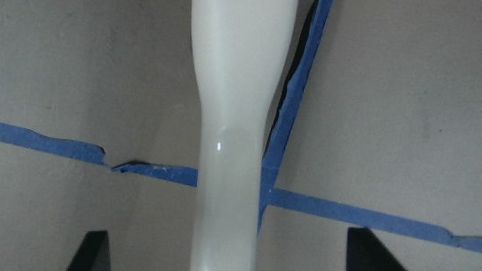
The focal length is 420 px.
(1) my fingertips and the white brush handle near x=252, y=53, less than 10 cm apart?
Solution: Yes.
